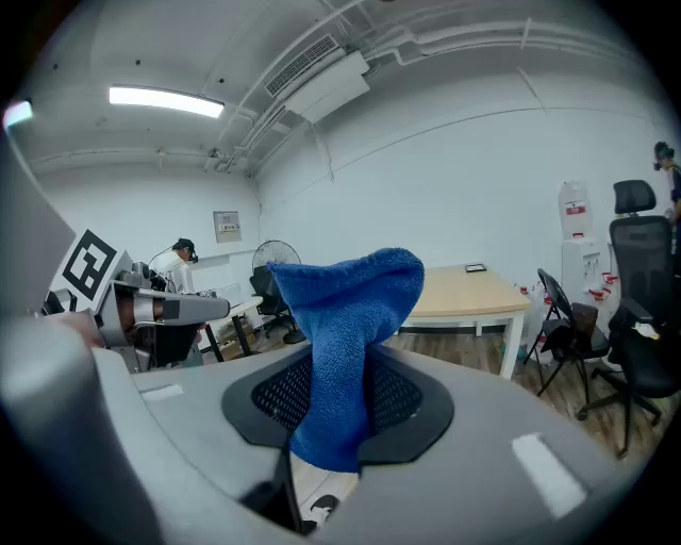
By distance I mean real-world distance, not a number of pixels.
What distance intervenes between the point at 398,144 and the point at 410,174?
369mm

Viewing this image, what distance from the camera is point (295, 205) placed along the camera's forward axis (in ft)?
7.947

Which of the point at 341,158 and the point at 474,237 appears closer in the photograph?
the point at 474,237

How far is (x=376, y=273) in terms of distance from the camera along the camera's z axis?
0.098 meters

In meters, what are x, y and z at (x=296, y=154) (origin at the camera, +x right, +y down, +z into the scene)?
(-0.736, -1.829, 2.208)

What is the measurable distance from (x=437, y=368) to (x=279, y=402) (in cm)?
7.9

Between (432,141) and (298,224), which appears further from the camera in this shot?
(298,224)

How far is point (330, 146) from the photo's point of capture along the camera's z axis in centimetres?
186.0

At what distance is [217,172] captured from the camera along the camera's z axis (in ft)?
7.569

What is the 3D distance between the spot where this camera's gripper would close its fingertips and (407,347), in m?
1.745

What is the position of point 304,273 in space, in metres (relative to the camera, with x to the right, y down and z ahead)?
(-0.022, 0.002, 0.091)

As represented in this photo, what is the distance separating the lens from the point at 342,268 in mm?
94

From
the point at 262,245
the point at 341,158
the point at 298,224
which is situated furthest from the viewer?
the point at 298,224

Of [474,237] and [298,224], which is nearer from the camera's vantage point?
[474,237]

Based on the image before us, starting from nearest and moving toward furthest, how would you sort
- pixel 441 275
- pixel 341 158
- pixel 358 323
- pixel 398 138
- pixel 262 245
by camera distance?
pixel 358 323, pixel 441 275, pixel 398 138, pixel 341 158, pixel 262 245

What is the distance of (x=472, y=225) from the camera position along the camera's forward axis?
4.036 feet

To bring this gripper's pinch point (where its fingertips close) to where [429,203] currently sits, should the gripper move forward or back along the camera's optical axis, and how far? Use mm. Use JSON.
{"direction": "forward", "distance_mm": 1305}

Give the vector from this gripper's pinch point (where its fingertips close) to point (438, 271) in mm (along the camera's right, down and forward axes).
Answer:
(839, -30, 1163)

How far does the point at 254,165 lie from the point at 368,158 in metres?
2.399

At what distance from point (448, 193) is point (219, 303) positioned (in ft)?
5.853

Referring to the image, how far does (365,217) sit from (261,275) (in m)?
1.850

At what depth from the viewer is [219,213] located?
2.396m

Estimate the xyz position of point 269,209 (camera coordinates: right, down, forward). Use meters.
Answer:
(-1.390, -1.153, 2.828)

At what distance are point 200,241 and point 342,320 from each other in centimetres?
313.3

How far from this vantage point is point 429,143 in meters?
1.244

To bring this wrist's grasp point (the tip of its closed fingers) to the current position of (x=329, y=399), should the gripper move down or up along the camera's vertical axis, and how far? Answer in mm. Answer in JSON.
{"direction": "down", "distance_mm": 23}

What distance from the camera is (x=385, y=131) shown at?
4.710 ft
